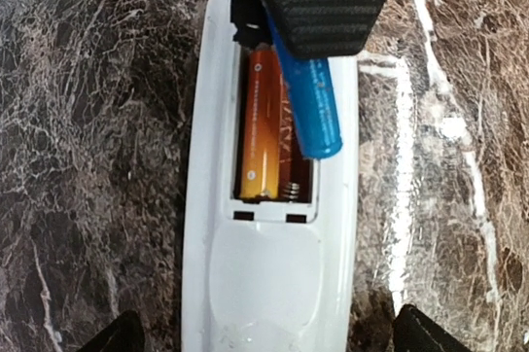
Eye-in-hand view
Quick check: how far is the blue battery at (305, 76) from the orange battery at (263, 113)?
approx. 2.8cm
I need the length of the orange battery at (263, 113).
approx. 4.2cm
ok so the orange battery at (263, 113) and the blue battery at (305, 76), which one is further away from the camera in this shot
the orange battery
